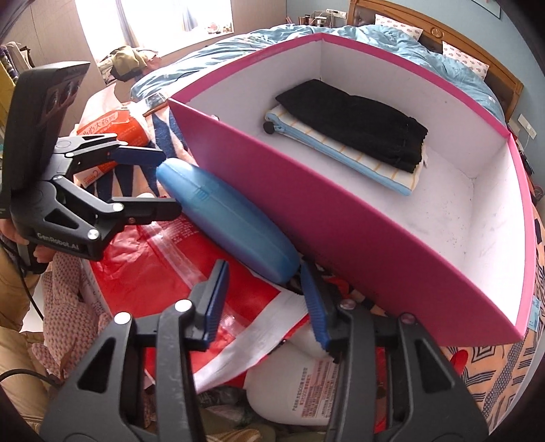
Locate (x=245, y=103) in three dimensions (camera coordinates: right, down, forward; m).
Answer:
(-0.019, -0.112, 0.192)

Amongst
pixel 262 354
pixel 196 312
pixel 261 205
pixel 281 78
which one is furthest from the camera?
pixel 281 78

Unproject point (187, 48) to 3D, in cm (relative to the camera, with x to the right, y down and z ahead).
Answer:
(-78.3, -168.2, 153.5)

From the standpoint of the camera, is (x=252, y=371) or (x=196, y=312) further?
(x=252, y=371)

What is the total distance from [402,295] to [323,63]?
0.302 meters

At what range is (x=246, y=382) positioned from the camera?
0.326 feet

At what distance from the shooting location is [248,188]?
0.138m

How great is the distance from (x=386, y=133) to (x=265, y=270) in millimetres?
193

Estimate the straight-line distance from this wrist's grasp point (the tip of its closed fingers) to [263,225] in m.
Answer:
0.029

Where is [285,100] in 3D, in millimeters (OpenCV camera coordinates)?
(25, -130, 216)

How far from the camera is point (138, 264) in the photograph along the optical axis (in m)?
0.141

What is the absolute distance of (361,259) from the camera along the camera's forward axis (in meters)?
0.101

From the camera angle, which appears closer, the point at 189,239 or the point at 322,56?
the point at 189,239

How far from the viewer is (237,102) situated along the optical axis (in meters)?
0.185

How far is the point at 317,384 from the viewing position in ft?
0.308

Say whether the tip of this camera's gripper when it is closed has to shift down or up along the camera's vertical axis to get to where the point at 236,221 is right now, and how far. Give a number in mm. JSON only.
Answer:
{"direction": "up", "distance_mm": 32}

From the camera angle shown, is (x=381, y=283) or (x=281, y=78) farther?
(x=281, y=78)

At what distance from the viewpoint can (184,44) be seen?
152.6 centimetres

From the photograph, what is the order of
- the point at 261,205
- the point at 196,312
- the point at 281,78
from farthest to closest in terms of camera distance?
the point at 281,78
the point at 261,205
the point at 196,312

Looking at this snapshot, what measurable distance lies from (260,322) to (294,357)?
0.031 meters

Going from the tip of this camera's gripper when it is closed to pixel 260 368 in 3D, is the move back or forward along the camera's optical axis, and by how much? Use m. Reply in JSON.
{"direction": "back", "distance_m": 0.026}

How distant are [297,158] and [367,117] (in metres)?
0.101

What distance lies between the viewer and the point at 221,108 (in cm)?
17.4

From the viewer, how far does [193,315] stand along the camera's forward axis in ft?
0.243

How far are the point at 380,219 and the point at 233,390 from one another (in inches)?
5.61

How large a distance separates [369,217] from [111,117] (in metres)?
0.312

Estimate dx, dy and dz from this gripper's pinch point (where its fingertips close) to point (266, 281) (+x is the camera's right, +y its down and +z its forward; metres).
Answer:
(0.001, 0.008, 0.003)
